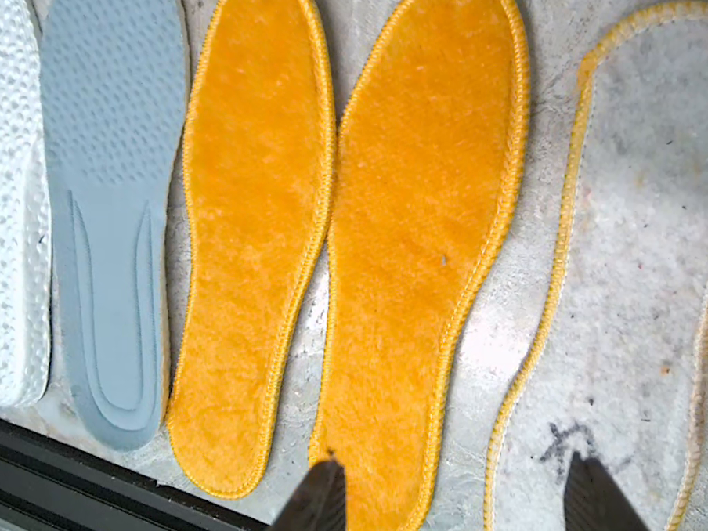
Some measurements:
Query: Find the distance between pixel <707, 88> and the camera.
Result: 15.6 centimeters
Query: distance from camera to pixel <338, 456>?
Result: 25.8 centimeters
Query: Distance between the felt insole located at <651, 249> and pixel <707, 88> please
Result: 5.7 centimeters
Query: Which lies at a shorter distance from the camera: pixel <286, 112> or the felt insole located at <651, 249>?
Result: the felt insole located at <651, 249>
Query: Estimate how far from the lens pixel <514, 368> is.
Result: 21.6 centimeters
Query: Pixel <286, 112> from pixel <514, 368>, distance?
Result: 14.1 centimeters
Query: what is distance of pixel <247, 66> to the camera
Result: 23.6 centimeters
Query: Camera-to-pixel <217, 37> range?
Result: 24.1 centimeters
